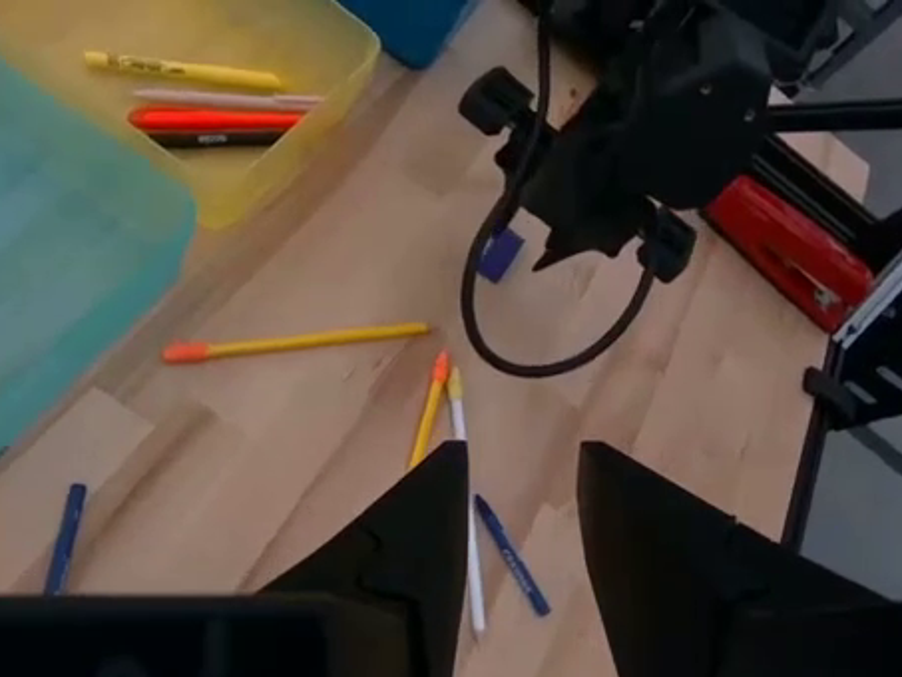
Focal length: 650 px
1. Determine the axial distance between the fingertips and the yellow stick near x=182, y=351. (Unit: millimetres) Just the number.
272
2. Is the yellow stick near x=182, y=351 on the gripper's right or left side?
left
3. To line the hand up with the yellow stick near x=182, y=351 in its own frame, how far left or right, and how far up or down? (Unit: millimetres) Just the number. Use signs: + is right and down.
-187, 70
